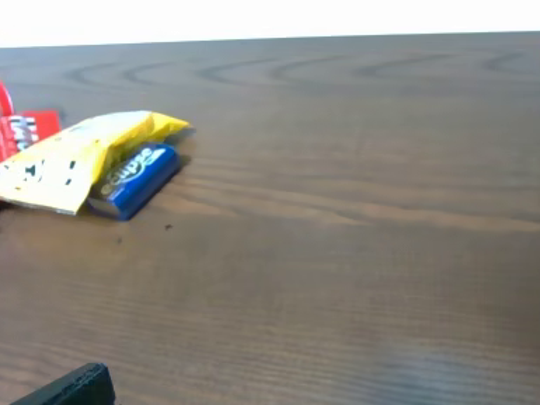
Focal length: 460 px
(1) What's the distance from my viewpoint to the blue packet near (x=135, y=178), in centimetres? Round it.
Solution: Roughly 37cm.
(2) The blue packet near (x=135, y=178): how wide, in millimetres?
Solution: Roughly 37mm.
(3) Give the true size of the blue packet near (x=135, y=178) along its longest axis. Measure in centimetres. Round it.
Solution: Roughly 8cm.
